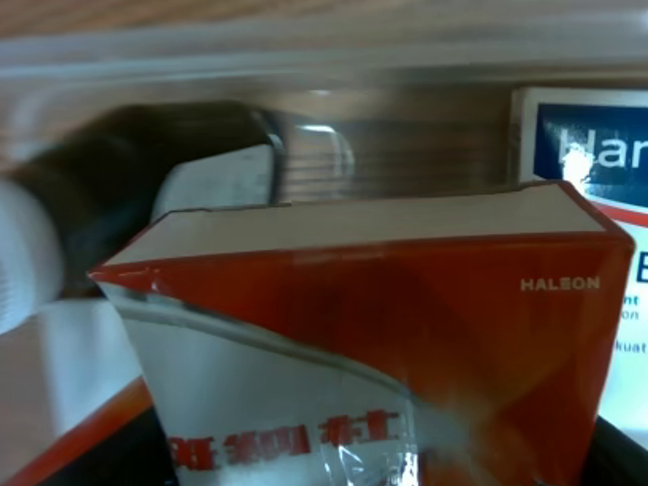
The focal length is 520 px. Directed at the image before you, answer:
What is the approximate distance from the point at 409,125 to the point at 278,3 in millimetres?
60

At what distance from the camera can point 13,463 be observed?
11.39 inches

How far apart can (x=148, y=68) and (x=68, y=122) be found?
4.5cm

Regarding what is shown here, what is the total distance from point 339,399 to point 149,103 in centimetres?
16.3

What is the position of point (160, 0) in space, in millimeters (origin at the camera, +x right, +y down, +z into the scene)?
(-58, -87, 185)

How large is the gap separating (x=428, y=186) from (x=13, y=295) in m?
0.121

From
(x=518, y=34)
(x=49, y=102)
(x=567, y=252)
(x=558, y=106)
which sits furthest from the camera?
(x=49, y=102)

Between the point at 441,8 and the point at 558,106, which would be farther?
the point at 441,8

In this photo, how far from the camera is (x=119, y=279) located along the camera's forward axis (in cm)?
6.6

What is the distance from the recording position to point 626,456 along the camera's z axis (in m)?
0.063

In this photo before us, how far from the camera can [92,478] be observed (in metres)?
0.065

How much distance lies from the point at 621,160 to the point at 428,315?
72mm

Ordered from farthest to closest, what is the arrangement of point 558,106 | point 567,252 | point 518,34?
point 518,34 > point 558,106 > point 567,252

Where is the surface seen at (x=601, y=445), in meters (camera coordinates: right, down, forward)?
(0.037, 0.027, 0.067)

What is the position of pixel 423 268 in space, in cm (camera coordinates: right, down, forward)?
(1.2, 0.3, 6.2)

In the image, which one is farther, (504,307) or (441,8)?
(441,8)

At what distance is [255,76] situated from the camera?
7.13 inches

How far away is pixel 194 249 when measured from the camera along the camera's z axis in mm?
68

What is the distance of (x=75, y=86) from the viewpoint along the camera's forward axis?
0.680 feet

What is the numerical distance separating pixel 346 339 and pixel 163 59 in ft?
0.526

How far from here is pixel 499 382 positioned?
66 mm

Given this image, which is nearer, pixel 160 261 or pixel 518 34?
pixel 160 261

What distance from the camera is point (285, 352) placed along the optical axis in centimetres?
6.8
